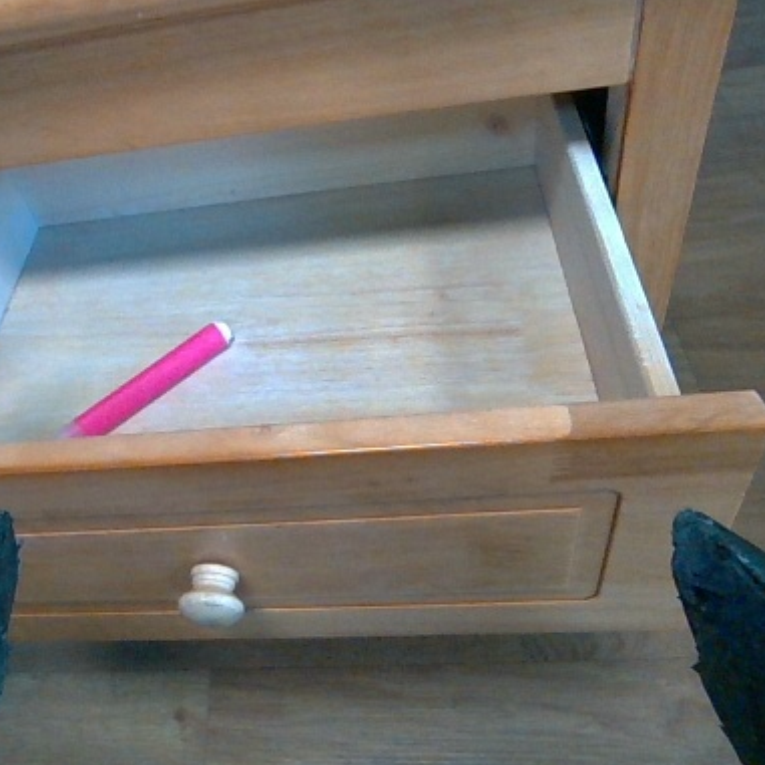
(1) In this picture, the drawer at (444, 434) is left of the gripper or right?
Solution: In this image, the drawer at (444, 434) sits on the gripper's right.
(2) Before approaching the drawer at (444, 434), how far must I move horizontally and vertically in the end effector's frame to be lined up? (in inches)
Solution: The in-plane displacement from the gripper axis to the drawer at (444, 434) amounts to 1.8 inches right and 2.9 inches down.
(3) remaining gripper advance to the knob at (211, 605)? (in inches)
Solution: The forward offset of the knob at (211, 605) from the gripper's fingertips along the approach axis is 5.2 inches.
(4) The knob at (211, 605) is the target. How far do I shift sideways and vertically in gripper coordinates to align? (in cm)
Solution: The alignment correction needed for the knob at (211, 605) in the tool frame is 2.8 centimetres left and 15.8 centimetres down.
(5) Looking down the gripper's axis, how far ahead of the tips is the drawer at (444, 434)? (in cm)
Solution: Counting only the direction the gripper points, the drawer at (444, 434) is ahead of the jaw tips by 12.4 centimetres.
